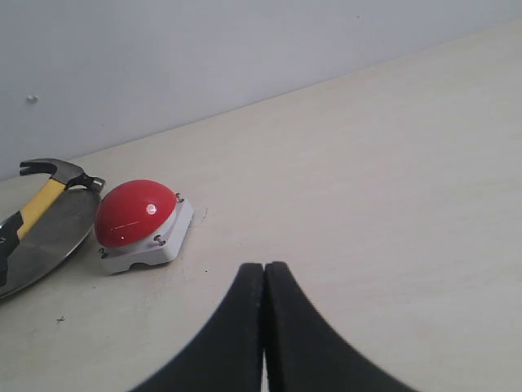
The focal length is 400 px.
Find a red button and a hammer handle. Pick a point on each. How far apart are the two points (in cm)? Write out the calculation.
Red button: pixel (139, 206), depth ≈ 42.2 cm
Hammer handle: pixel (46, 196), depth ≈ 49.0 cm
Difference in the image plane ≈ 13.2 cm
Depth difference = 49.0 − 42.2 = 6.8 cm
Distance = √(difference in the image plane² + depth difference²) = √(13.2² + 6.8²) = 14.8 cm
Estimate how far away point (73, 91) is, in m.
0.70
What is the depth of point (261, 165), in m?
0.53
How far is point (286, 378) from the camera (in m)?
0.07
